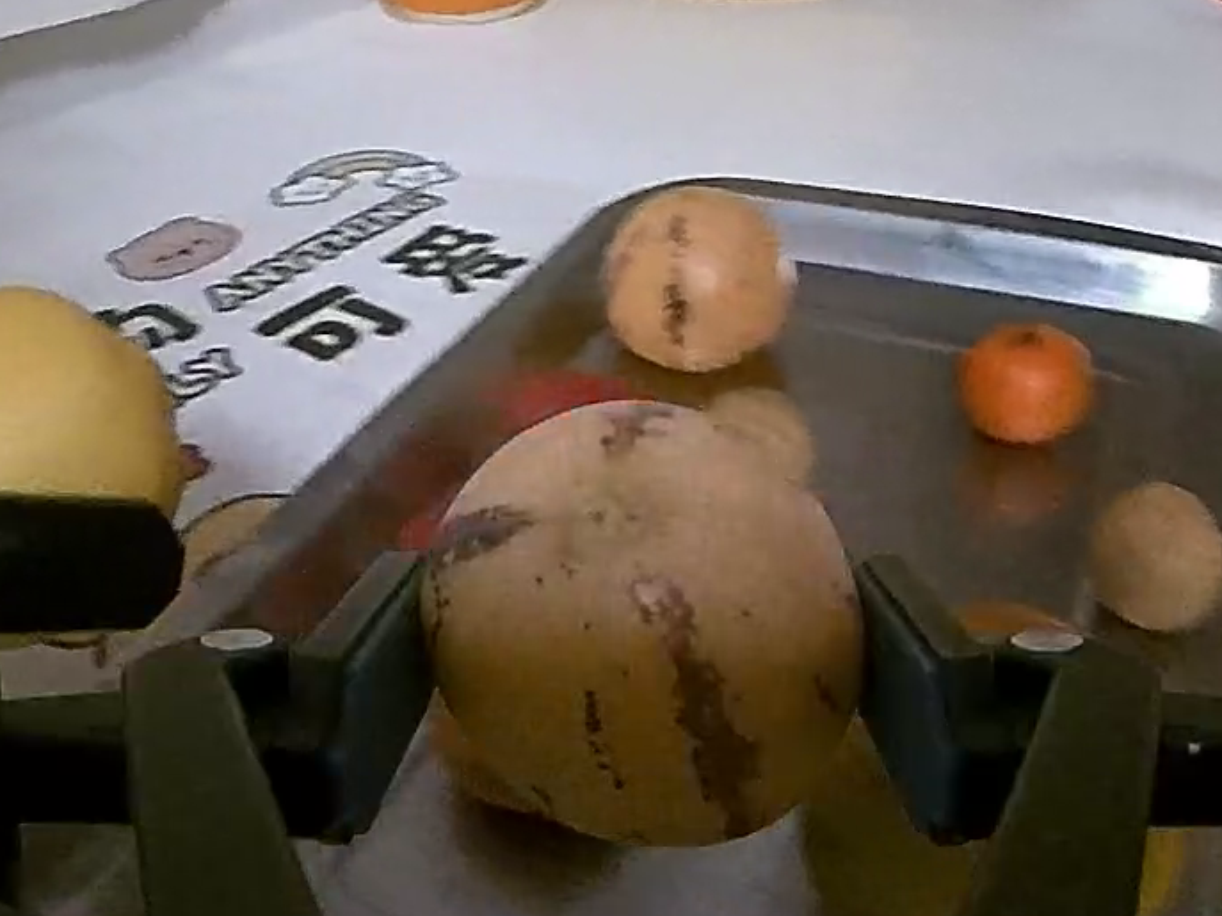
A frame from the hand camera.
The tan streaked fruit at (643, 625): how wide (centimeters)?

around 4.1 cm

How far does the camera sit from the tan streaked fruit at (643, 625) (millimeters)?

around 115 mm

